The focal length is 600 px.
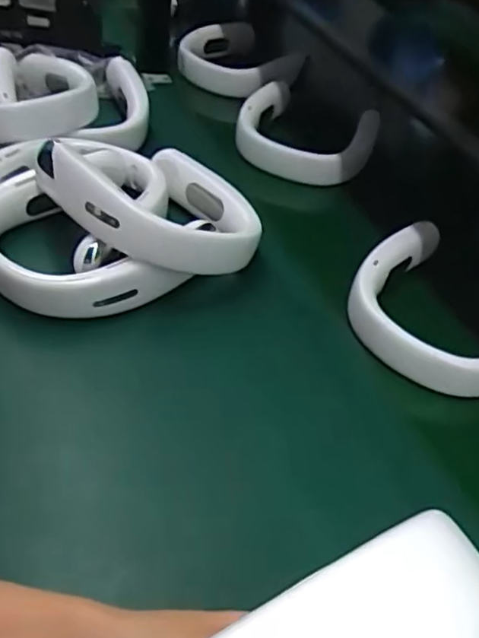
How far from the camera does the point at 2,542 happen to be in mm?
396

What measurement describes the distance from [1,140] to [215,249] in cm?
29.8

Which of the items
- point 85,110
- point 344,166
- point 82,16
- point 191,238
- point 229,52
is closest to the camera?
point 191,238

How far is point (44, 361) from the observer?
0.504 metres

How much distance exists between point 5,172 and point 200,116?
42.8cm

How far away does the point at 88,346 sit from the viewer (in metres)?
0.528

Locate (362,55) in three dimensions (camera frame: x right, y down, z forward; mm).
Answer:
(253, -540, 1260)

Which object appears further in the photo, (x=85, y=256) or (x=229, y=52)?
(x=229, y=52)

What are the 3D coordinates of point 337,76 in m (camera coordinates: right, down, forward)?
(0.207, -0.507, 1.283)

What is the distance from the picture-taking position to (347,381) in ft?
1.937

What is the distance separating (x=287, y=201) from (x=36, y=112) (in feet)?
1.099

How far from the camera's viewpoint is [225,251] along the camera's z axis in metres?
0.547

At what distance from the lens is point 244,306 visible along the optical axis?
1.982 ft

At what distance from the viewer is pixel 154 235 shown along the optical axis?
0.524 meters

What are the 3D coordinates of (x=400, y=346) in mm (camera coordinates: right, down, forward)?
(149, 26, 553)

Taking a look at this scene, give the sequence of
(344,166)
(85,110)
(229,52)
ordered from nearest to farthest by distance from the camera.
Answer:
1. (85,110)
2. (344,166)
3. (229,52)

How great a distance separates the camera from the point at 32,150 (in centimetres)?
64.9

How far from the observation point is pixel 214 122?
3.204 feet

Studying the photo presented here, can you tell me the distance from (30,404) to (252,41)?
826 millimetres

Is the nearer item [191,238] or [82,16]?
[191,238]

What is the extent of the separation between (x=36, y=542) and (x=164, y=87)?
2.448 feet

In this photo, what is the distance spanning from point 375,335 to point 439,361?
0.218ft

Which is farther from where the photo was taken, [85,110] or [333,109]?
[333,109]
